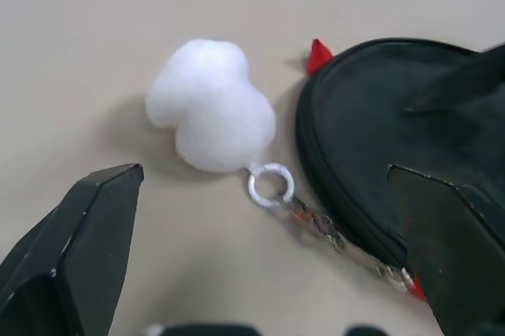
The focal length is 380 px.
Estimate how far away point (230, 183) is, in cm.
19.2
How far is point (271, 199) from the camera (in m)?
0.18
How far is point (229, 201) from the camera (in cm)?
18.4
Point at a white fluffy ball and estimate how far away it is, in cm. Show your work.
Pixel: (209, 116)
Edges: (171, 55), (257, 160)
Span in the image = sqrt((257 - 171)^2 + (160 - 55)^2) = 136 px
True span ≈ 6.2 cm
Depth = focal length * true span / span in the image = 380 * 6.2 / 136 = 17.3 cm
